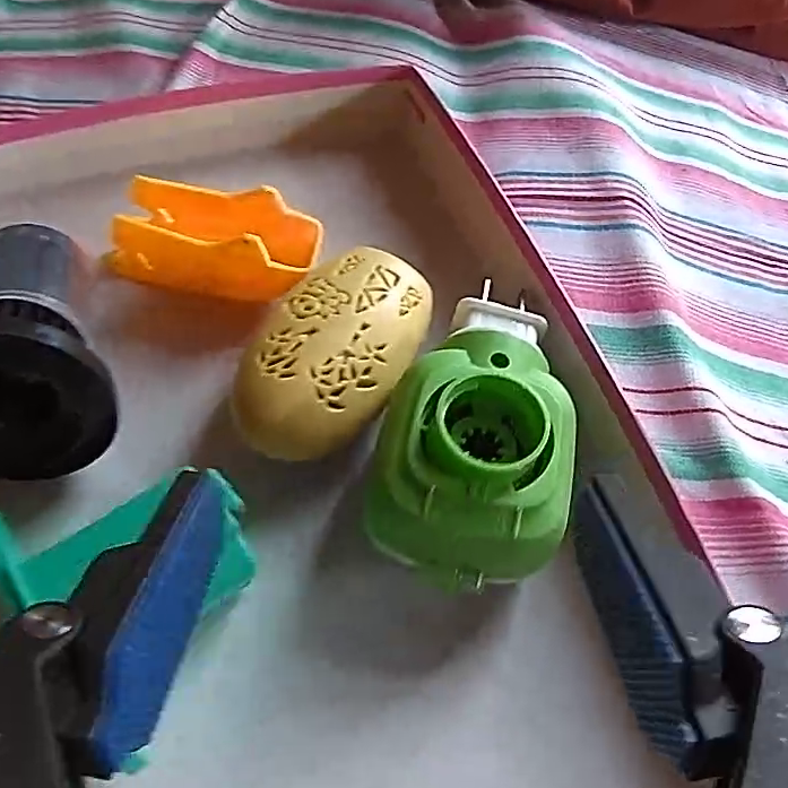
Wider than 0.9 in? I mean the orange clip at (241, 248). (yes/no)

yes

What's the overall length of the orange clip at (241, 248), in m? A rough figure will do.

~0.07 m

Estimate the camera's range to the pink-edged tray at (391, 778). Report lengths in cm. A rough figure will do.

~14 cm

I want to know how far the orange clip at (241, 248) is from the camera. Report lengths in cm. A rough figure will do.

~21 cm

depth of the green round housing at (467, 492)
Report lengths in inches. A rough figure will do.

~6 in

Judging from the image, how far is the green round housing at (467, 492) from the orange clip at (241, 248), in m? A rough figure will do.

~0.10 m

